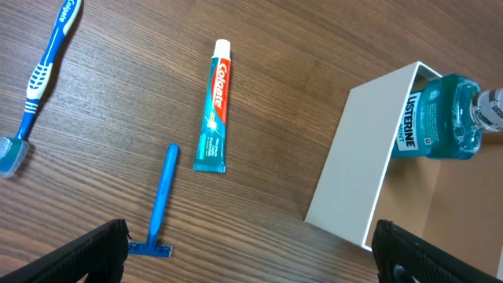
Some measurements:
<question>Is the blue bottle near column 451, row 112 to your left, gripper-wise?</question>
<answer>no</answer>
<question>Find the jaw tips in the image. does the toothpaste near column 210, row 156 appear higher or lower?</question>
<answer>higher</answer>
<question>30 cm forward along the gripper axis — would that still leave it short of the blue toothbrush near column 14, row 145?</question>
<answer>no</answer>
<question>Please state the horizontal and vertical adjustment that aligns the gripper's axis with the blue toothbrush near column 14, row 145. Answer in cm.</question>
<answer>left: 20.7, down: 2.8</answer>
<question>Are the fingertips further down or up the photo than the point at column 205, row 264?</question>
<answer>up</answer>
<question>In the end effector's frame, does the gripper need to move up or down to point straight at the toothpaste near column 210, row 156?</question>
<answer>down</answer>
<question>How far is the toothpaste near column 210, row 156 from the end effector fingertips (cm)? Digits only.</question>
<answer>18.1</answer>
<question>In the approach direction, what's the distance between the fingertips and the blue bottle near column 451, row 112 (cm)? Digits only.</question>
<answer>13.0</answer>
